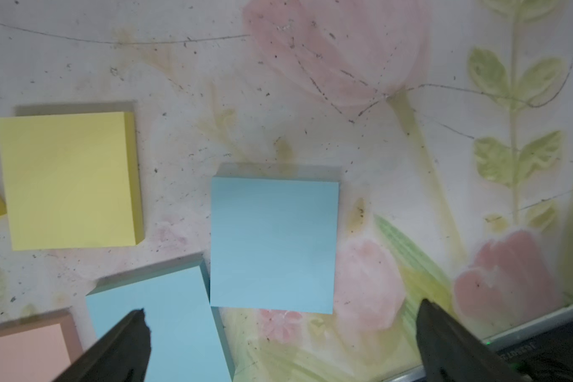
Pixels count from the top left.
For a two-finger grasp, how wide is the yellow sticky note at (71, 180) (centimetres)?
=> Around 8.1 centimetres, I'd say.
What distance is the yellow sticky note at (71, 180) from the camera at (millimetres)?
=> Estimated at 173 millimetres.
